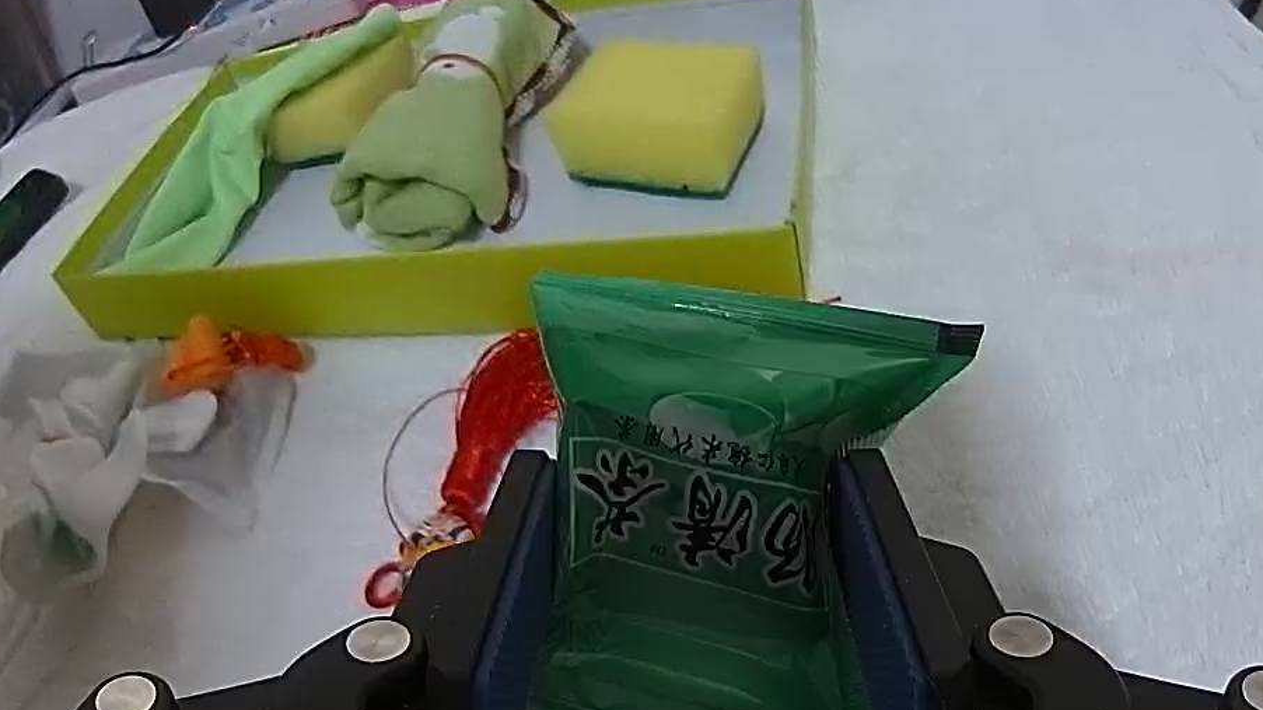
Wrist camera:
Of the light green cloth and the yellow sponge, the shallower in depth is the yellow sponge.
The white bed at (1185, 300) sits 20 centimeters from the camera.
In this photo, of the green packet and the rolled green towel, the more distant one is the rolled green towel.
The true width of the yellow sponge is 7 centimeters.
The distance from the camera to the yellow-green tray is 23 centimeters.
